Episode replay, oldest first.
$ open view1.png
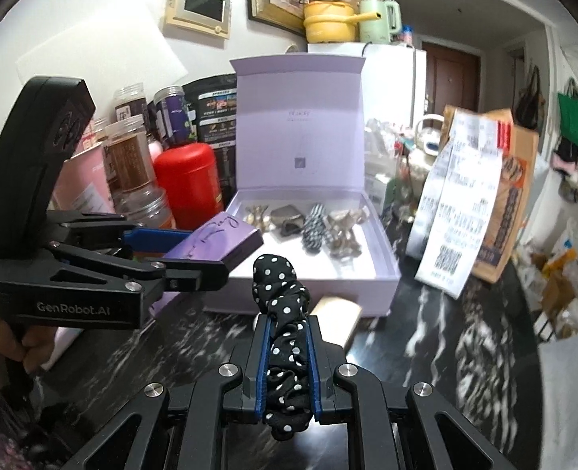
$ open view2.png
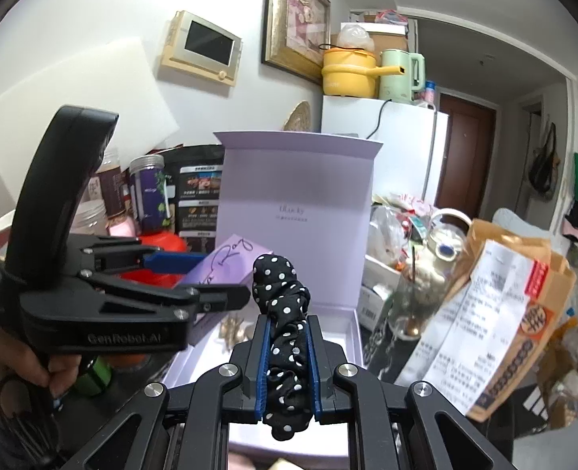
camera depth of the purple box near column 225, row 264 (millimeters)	184
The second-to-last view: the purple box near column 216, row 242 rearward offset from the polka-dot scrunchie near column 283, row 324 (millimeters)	57
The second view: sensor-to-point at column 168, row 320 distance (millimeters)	91
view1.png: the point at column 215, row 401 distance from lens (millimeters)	58
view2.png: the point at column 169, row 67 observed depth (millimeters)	391
